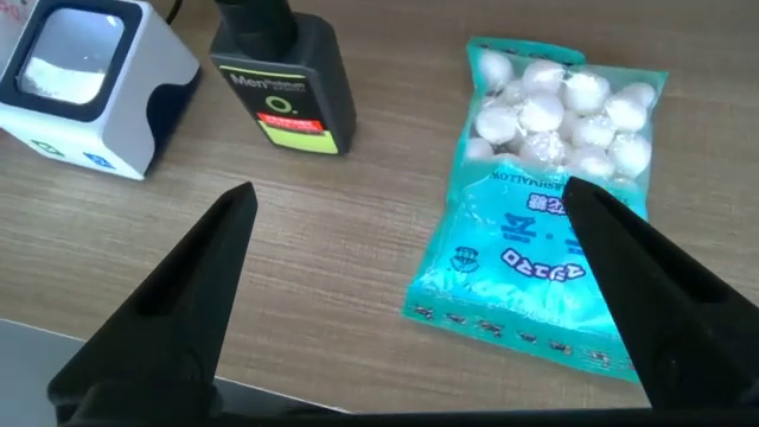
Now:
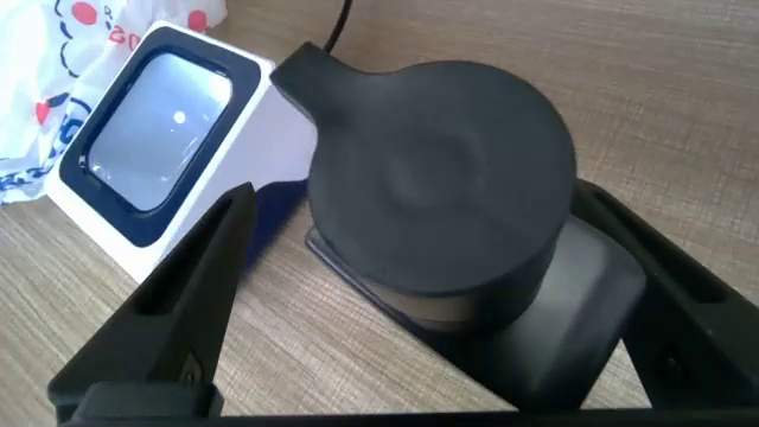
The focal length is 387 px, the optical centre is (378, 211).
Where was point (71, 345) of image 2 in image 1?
[32, 227]
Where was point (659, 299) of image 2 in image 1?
on the gripper
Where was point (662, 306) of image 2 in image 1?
on the gripper
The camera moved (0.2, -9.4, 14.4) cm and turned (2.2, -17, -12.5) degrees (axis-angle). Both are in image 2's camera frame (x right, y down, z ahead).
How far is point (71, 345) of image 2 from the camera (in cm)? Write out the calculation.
Same point in image 1: (32, 227)
Lens distortion: small
Corrected for the turn = (32, 227) rotated by (-2.2, 17, 12.5) degrees = (201, 187)
Shift in y = 187 - 345 = -158 px
Pixels from centre = 187 - 211 = -24 px
Depth = (focal length * move down - pixels from centre * move ahead) / shift = (387 * (-9.4) - (-24) * 14.4) / (-158) = (-3637.8 - (-345.6)) / (-158) = -3292.2 / (-158) = 20.8 cm
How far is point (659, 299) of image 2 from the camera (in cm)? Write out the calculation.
Same point in image 1: it moves with the camera, so can't triangulate
Depth ≈ 7.7 cm
